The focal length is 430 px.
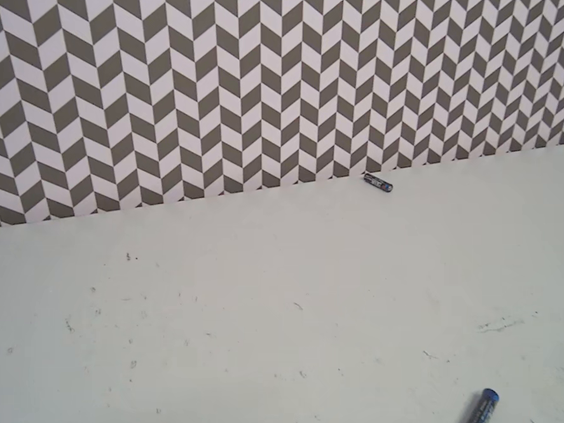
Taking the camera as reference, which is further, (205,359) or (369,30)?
(369,30)

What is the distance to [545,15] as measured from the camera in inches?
23.62

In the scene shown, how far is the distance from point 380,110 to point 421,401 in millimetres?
383

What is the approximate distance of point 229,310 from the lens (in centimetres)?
34.6

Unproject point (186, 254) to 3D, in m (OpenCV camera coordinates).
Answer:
(-0.093, 0.041, 0.415)

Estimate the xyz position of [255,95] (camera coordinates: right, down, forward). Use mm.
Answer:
(-30, -128, 513)

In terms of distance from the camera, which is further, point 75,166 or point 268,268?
point 75,166

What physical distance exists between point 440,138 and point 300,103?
22.1 centimetres

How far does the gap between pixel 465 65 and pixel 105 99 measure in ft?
1.521

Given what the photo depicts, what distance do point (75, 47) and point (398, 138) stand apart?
412 millimetres

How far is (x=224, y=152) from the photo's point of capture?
1.731ft

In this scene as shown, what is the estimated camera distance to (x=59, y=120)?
451 mm

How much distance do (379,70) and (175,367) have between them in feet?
1.385

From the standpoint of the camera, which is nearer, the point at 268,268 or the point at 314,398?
the point at 314,398

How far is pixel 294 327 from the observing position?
0.332m

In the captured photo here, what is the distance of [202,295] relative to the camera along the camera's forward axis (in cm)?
36.3

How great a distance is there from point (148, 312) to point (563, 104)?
2.196ft

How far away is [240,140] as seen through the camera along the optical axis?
20.79 inches

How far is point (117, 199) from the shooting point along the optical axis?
50.6 centimetres

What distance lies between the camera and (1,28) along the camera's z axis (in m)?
0.403

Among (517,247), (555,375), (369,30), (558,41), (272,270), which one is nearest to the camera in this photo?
(555,375)

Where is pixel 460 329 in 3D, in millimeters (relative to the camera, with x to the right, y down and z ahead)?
(136, 85, 335)

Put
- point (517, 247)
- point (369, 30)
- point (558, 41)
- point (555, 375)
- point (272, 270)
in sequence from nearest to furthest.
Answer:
1. point (555, 375)
2. point (272, 270)
3. point (517, 247)
4. point (369, 30)
5. point (558, 41)
